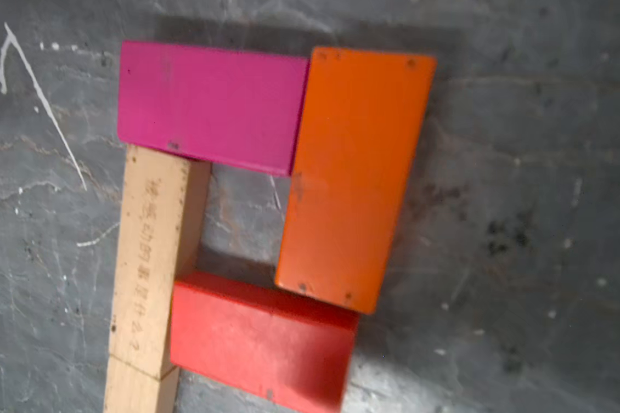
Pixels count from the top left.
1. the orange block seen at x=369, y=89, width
2.9 centimeters.
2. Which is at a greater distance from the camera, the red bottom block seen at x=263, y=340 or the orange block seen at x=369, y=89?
The red bottom block.
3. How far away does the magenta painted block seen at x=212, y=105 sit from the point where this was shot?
10.4 centimeters.
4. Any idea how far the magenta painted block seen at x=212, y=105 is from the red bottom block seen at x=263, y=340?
6.6 centimeters.
